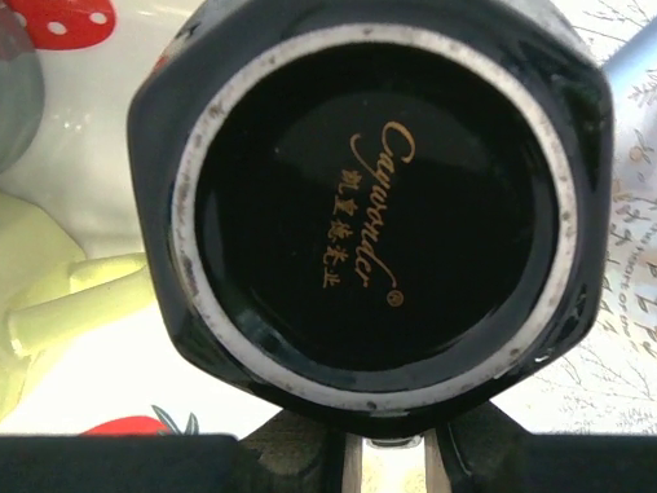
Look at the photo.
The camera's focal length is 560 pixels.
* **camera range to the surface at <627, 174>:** 30.7 cm
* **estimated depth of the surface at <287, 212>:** 7.9 cm
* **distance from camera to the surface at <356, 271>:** 7.9 cm
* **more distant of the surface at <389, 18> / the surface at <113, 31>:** The surface at <113, 31>
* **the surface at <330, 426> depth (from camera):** 8.6 cm
